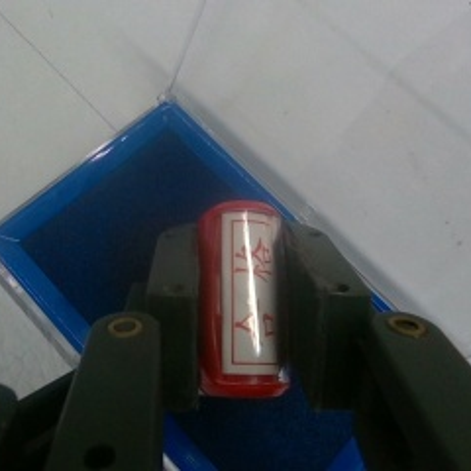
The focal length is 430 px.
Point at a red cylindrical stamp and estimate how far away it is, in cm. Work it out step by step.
Location: (244, 373)
Edge pixels: (241, 201), (244, 395)
Apparent size = √((244 - 241)² + (395 - 201)²) = 194 px
Actual size ≈ 4.4 cm
Depth = focal length · actual size / apparent size = 430 · 4.4 / 194 = 9.8 cm
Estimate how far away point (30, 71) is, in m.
0.18
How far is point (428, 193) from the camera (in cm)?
17.4
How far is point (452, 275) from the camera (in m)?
0.16
